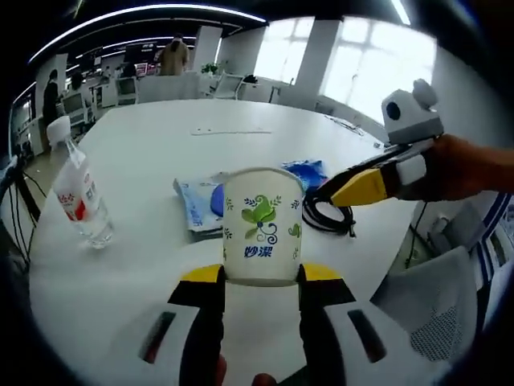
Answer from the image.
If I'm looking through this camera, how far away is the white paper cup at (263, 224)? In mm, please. 101 millimetres
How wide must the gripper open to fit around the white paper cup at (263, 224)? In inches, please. 2.1 inches
